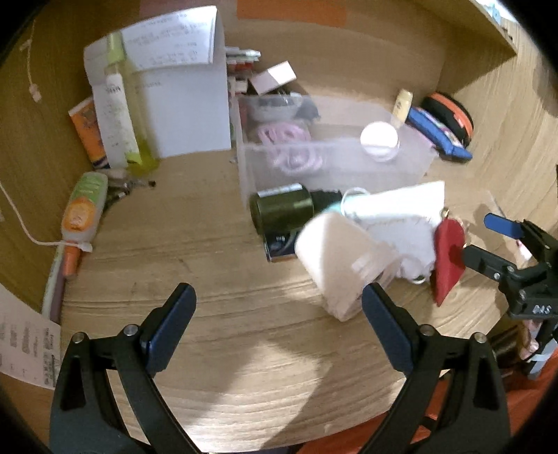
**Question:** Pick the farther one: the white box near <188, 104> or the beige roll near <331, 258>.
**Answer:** The white box is deeper.

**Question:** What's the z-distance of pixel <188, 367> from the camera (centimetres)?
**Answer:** Looks like 12.9 centimetres.

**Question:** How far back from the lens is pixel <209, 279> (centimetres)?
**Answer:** The camera is 17.6 centimetres from pixel <209, 279>.

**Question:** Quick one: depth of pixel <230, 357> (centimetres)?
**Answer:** Close to 13.8 centimetres.

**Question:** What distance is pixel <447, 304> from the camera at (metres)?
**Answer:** Close to 0.165 metres.

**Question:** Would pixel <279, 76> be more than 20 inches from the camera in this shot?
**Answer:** nope

